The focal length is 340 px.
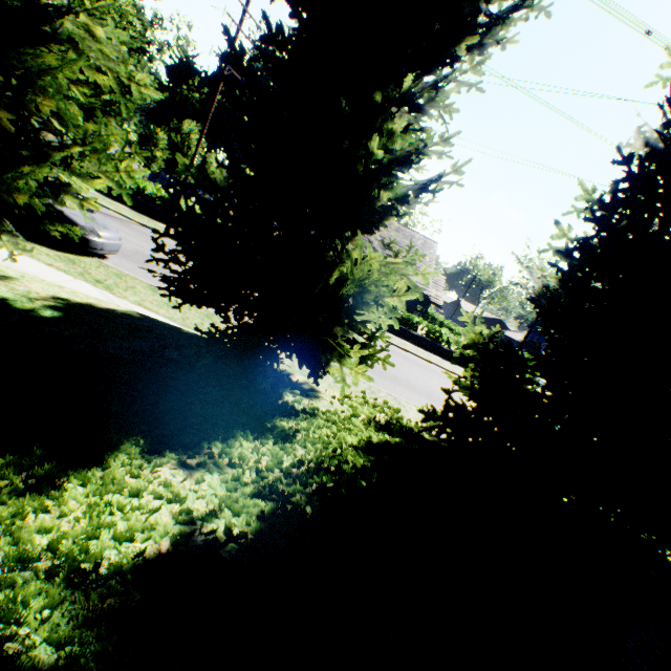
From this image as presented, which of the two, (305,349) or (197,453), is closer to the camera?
(197,453)

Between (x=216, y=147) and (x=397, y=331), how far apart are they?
234 feet

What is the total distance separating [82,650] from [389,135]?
183 inches

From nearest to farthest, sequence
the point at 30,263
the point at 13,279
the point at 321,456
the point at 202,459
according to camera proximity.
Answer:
the point at 202,459 → the point at 321,456 → the point at 13,279 → the point at 30,263

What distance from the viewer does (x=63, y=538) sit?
195cm

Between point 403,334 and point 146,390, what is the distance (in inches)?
814

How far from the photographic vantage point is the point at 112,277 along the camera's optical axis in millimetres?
9133

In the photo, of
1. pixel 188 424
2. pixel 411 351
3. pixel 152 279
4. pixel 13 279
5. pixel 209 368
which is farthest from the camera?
pixel 411 351

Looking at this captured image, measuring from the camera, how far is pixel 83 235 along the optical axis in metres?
9.29

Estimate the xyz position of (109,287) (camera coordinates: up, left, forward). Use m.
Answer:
(1.20, 5.66, 8.41)

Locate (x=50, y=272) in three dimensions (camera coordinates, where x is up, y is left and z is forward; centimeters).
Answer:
(146, 656, 773)

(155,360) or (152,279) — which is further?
(152,279)

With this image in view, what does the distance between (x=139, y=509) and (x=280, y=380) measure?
3182mm

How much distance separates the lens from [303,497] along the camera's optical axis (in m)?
3.10

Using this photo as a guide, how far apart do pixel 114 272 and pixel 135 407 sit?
8.08m

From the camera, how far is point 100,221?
399 inches

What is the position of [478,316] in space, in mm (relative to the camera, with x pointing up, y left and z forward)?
(372, -2748, 6441)

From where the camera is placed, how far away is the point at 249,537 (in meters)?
2.37

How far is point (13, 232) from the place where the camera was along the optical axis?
4.95 meters

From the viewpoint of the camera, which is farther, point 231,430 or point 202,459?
point 231,430

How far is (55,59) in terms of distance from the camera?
4086 mm

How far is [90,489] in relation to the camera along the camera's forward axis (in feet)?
7.43

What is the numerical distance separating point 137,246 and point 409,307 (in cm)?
1841
